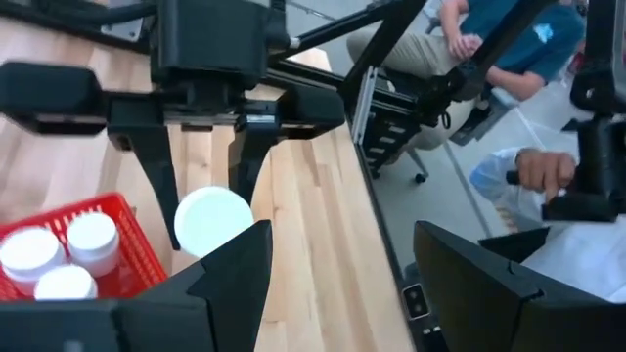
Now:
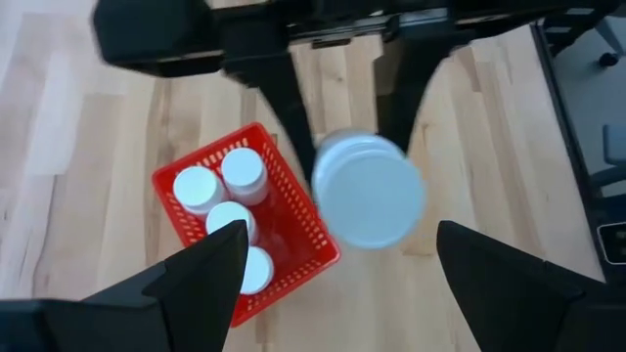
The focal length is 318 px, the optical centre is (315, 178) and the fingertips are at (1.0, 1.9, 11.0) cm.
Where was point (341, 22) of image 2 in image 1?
[205, 113]
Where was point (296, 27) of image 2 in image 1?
[171, 112]
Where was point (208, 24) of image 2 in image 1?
[98, 99]
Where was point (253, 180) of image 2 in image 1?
[103, 244]
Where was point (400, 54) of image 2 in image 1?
[244, 138]
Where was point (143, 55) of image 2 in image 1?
[38, 108]
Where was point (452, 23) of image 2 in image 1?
[278, 125]
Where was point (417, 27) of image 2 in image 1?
[255, 124]
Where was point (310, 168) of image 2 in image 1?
[173, 215]
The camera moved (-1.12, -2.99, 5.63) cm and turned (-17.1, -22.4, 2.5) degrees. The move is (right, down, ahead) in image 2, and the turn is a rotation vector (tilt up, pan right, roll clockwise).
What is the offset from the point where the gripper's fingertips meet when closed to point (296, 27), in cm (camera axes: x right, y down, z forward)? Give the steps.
In image 1: (171, 112)
Lens distortion: small, but the shift is too small to rely on once the turn is undone
Estimated depth ≈ 13.5 cm
Right of the camera = (x - centre x) · depth / focal length = (296 - 315) · 13.5 / 318 = -0.8 cm
Down from the camera = (y - centre y) · depth / focal length = (27 - 178) · 13.5 / 318 = -6.4 cm
From the fingertips = (right, down, depth) - fingertips = (-0.8, -6.4, 13.5) - (1.0, 1.9, 11.0) = (-1.8, -8.3, 2.5) cm
Is that point where the fingertips would close? no
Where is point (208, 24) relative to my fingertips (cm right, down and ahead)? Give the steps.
In image 1: (98, 99)
Lens distortion: small, but the shift is too small to rely on once the turn is undone
Estimated depth ≈ 12.2 cm
Right of the camera = (x - centre x) · depth / focal length = (208 - 315) · 12.2 / 318 = -4.1 cm
Down from the camera = (y - centre y) · depth / focal length = (24 - 178) · 12.2 / 318 = -5.9 cm
From the fingertips = (right, down, depth) - fingertips = (-4.1, -5.9, 12.2) - (1.0, 1.9, 11.0) = (-5.1, -7.8, 1.2) cm
Is that point where the fingertips would close? no
